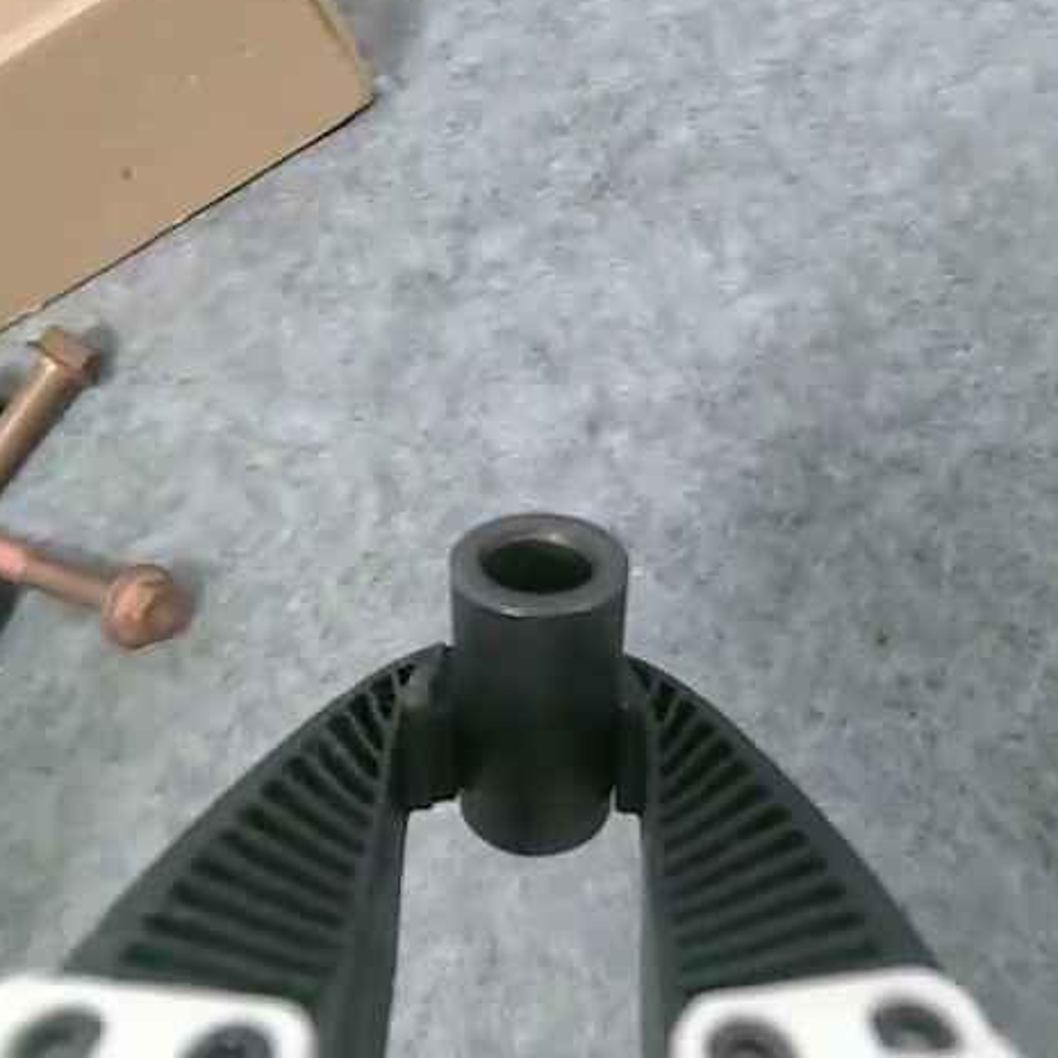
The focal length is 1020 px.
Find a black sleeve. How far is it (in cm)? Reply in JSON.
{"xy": [535, 615], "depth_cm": 10.6}
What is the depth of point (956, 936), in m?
0.192
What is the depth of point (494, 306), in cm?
26.4
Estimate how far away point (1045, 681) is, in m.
0.202
